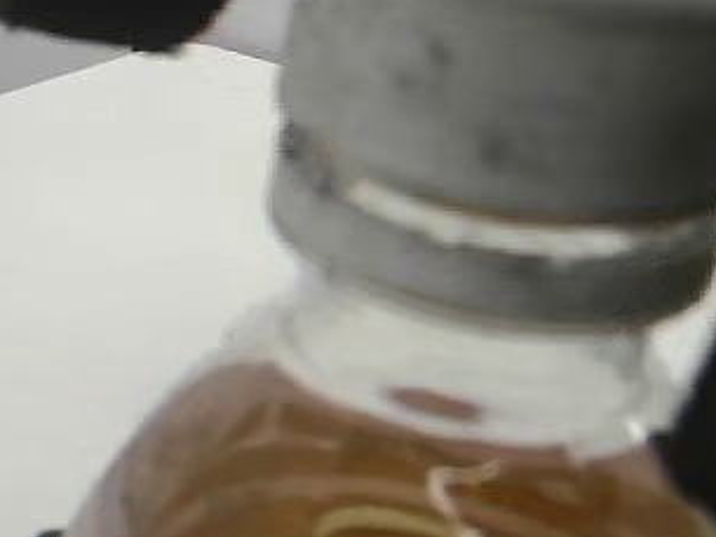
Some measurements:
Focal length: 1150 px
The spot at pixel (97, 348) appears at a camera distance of 43 cm.
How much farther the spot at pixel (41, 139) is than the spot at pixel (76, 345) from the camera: 17 cm.
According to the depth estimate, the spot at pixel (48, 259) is 49 cm from the camera.
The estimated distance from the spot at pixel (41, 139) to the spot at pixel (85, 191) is 6 cm.
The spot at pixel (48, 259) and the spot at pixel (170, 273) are 5 cm apart.
